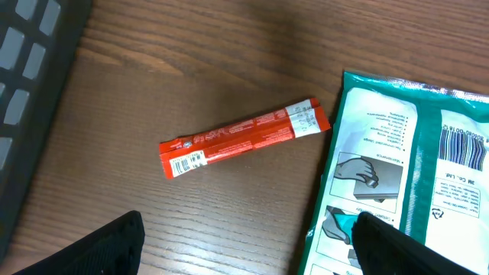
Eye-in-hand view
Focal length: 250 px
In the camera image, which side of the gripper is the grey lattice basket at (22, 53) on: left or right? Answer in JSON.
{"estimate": "left"}

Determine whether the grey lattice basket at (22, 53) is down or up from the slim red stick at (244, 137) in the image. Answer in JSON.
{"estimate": "up"}

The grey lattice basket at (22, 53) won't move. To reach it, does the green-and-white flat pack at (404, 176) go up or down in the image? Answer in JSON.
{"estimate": "up"}

